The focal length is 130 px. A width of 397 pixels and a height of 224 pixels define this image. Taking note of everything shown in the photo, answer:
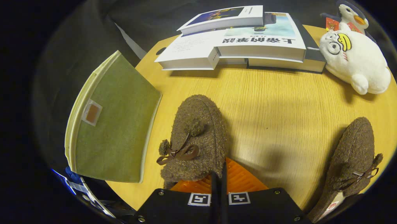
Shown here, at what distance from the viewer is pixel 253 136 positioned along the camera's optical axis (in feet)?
0.59

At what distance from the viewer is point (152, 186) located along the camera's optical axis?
217 mm

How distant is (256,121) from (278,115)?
0.04 m

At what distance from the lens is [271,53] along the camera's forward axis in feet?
0.55

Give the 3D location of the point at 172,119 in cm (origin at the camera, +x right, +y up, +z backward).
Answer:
(-5.5, -1.9, -27.0)

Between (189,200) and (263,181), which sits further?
(263,181)

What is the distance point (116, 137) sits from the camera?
0.20 metres

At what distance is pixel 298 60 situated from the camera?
15.0 cm

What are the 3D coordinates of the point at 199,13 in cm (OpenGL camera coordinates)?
(-2.5, 51.9, -42.6)

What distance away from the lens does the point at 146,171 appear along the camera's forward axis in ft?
0.79

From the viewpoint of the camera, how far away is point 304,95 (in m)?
0.16

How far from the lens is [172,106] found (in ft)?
0.95

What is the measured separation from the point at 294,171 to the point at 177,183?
0.16m

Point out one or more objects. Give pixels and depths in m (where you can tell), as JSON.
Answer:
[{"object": "green storage box", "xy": [114, 135], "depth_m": 0.195}, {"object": "wooden table", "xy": [278, 103], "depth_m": 0.182}, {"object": "white plush toy", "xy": [356, 62]}]

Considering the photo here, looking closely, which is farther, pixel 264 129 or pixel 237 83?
pixel 237 83

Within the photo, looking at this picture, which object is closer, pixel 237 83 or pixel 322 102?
pixel 322 102

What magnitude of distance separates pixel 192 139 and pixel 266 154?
4.37 inches

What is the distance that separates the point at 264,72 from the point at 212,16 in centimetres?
23.2
